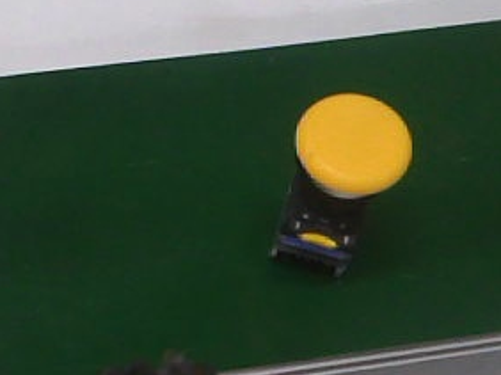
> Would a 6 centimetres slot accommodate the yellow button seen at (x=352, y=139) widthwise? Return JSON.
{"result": true}
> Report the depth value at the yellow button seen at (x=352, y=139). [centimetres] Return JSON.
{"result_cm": 28.0}
